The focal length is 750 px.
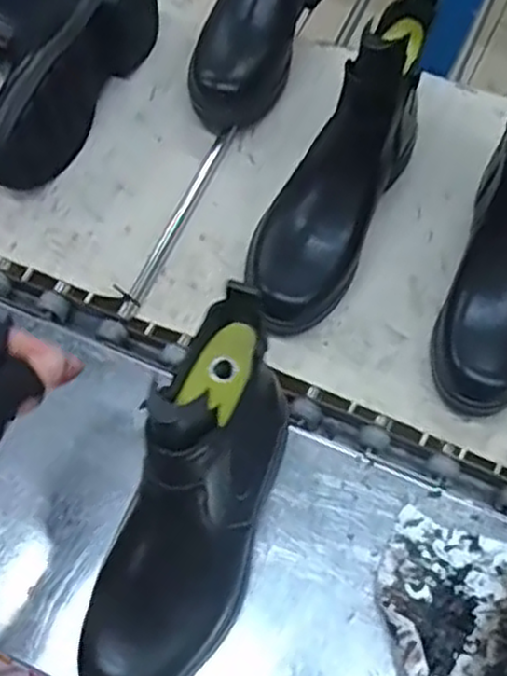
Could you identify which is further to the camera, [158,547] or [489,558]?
[489,558]

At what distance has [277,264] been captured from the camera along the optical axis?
61.6 centimetres

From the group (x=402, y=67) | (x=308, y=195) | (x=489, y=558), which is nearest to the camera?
(x=489, y=558)

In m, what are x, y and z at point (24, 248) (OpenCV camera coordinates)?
(-0.200, -0.076, 0.665)

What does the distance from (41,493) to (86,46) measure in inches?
14.80

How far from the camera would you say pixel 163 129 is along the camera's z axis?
71.9 cm

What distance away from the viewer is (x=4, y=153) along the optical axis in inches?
24.82

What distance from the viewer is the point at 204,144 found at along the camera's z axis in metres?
0.714

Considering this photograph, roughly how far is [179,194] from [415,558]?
379mm

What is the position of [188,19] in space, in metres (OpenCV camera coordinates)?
(-0.063, -0.307, 0.772)

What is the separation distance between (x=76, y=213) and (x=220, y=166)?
137 millimetres

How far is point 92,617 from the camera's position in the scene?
455 millimetres

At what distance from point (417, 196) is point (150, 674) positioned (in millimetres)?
457

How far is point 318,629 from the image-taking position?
1.605 ft

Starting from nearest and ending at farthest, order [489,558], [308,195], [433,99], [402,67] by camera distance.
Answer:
1. [489,558]
2. [402,67]
3. [308,195]
4. [433,99]

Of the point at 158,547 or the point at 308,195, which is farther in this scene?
the point at 308,195

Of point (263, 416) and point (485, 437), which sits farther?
point (485, 437)

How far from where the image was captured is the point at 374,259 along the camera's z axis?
0.651 m

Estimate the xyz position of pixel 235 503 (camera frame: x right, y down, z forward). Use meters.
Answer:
(-0.011, 0.104, 0.458)

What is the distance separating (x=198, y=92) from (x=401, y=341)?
0.291m

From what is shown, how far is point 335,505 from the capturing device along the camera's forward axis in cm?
52.2

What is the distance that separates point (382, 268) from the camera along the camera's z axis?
0.647 metres

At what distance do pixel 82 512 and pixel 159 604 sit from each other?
0.111 m
